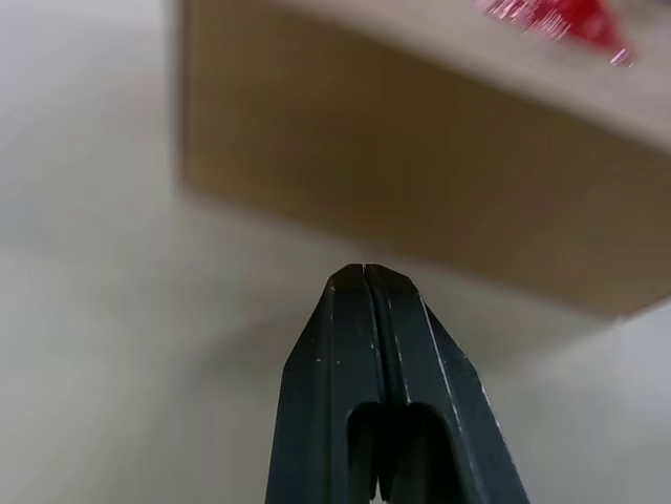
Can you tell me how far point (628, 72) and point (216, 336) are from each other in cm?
12.1

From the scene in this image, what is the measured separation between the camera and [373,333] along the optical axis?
65 mm

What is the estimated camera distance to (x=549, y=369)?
120 millimetres

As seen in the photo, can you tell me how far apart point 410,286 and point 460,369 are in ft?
0.063

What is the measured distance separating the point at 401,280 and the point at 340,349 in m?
0.022

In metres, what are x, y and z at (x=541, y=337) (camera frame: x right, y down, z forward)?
(0.064, 0.026, 0.126)

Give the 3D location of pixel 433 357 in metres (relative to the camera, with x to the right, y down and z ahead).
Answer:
(0.015, 0.016, 0.062)

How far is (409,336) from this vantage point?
64mm

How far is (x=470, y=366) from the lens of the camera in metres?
0.062

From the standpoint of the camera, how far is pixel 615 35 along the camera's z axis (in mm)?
114

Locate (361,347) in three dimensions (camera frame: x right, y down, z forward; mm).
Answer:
(4, 14, 63)

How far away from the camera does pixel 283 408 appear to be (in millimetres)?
58

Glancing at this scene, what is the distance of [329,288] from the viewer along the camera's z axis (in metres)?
0.078

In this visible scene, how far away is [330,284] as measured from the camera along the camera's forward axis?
0.079 metres

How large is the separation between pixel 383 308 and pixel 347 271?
0.016 meters

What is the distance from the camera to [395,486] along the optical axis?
63 mm
